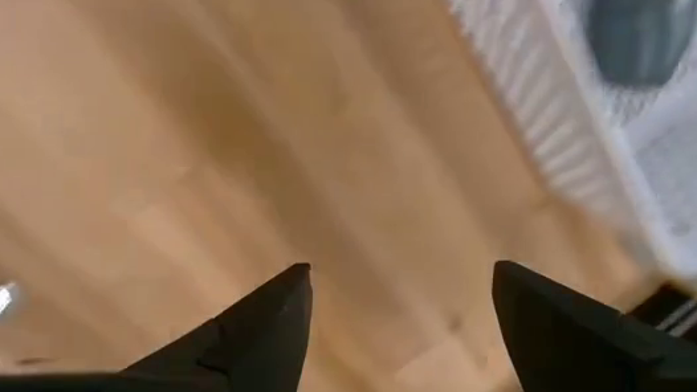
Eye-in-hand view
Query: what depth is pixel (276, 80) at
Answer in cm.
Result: 19.9 cm
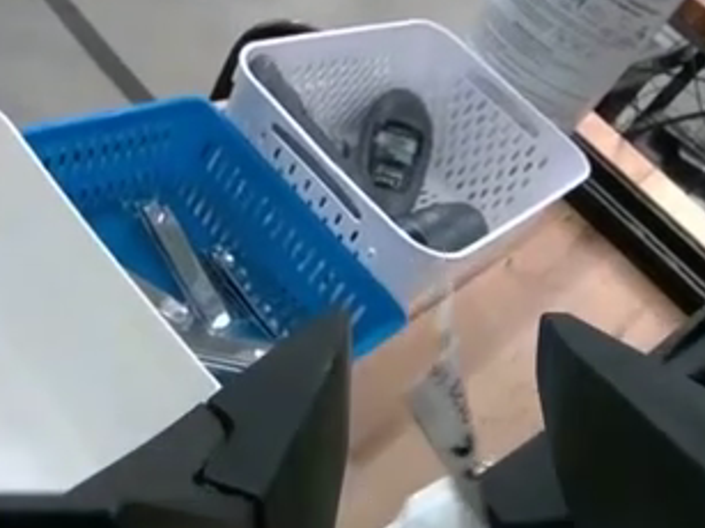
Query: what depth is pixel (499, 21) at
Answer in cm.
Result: 46.5 cm
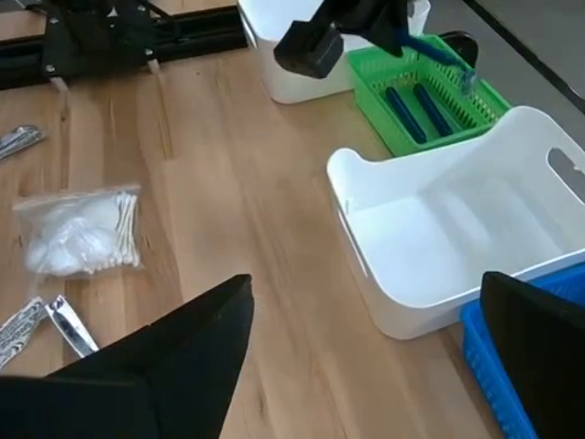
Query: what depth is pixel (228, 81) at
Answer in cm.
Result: 48.6 cm
